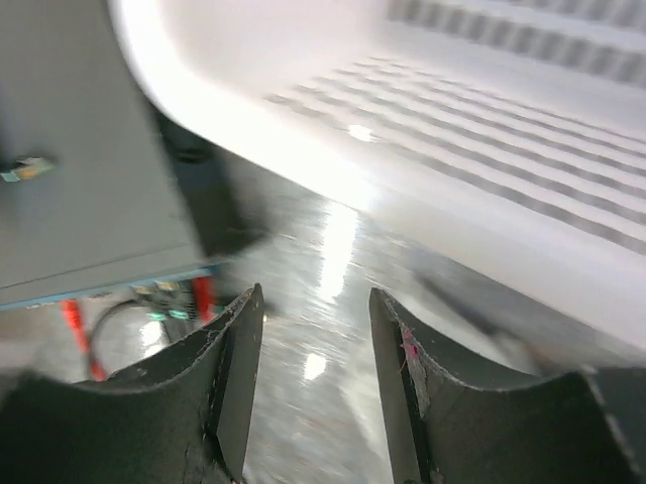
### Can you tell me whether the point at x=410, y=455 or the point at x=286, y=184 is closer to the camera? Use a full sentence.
Of the point at x=286, y=184 and the point at x=410, y=455, the one nearer the lens is the point at x=410, y=455.

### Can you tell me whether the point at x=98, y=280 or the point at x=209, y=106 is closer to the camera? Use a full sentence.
Of the point at x=209, y=106 and the point at x=98, y=280, the one nearer the lens is the point at x=209, y=106.

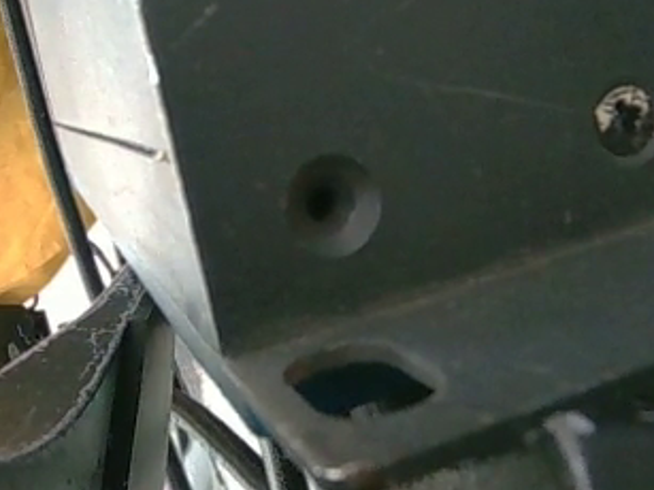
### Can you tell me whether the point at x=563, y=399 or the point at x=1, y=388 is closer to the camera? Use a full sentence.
Of the point at x=1, y=388 and the point at x=563, y=399, the one nearer the lens is the point at x=563, y=399.

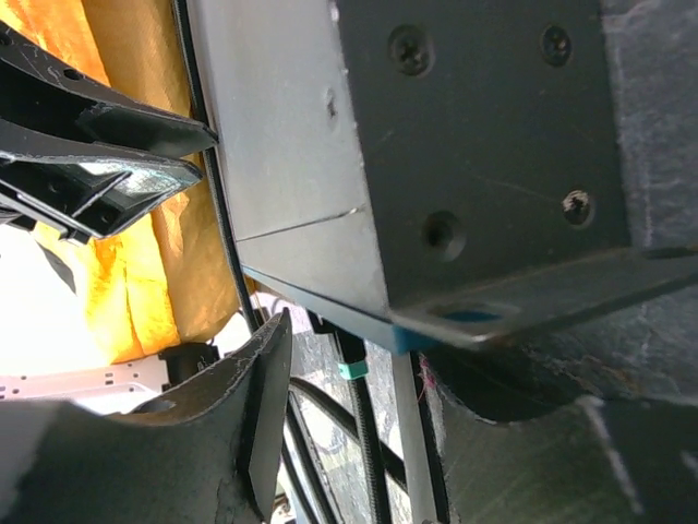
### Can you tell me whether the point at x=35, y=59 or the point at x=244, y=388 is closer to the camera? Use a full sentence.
Of the point at x=244, y=388 and the point at x=35, y=59, the one nearer the lens is the point at x=244, y=388.

